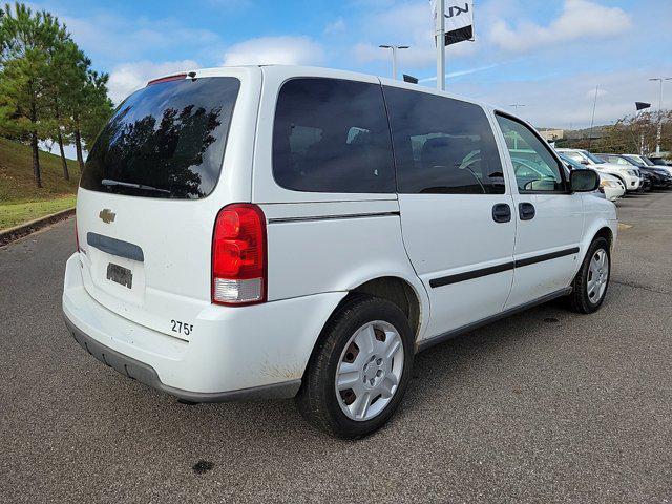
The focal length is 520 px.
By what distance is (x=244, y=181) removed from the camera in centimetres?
209

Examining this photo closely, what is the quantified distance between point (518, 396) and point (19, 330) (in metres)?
3.83

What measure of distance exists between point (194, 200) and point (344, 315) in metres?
0.84

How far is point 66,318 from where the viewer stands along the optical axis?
112 inches

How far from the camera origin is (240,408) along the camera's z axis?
9.45 feet

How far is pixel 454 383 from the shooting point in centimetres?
319

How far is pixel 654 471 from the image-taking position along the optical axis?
228cm

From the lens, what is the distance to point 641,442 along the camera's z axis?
252cm

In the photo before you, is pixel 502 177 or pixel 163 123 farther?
pixel 502 177

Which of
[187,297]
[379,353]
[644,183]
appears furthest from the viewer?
[644,183]

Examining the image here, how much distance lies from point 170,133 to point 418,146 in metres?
1.30

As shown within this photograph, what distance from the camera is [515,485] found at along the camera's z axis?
2209 millimetres

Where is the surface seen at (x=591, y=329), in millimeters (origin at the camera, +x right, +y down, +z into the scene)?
(2061, 622, 4172)

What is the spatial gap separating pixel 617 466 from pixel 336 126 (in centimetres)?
202

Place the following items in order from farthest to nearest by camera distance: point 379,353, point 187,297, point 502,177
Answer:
point 502,177
point 379,353
point 187,297

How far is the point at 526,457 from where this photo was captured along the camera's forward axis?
241cm

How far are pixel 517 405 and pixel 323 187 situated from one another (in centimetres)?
167

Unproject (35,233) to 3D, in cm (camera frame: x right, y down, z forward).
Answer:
(-599, -37, 1031)

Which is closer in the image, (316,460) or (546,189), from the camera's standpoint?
(316,460)

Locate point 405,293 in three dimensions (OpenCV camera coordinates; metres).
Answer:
(0.38, 0.22, 2.80)

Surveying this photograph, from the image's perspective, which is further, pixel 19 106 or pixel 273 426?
pixel 19 106

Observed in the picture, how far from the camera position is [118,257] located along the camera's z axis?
2537mm

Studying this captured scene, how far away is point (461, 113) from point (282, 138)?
4.84ft
